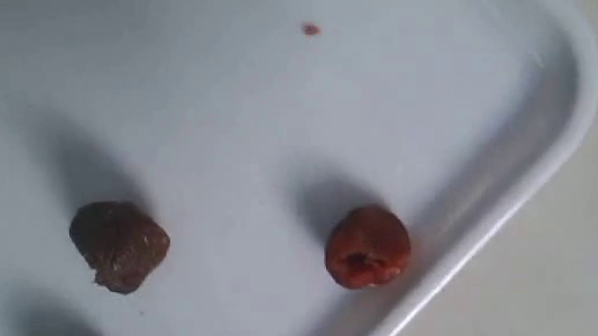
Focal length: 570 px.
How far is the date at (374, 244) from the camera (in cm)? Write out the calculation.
True size ~ 2.7 cm
Opposite edges: (336, 282), (399, 220)
Apparent size = sqrt((399 - 336)**2 + (282 - 220)**2) = 88 px
Distance = focal length * true size / apparent size = 570 * 2.7 / 88 = 17.5 cm
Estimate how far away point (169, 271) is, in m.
0.189
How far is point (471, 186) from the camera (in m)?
0.178
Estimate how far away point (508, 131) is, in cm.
17.5
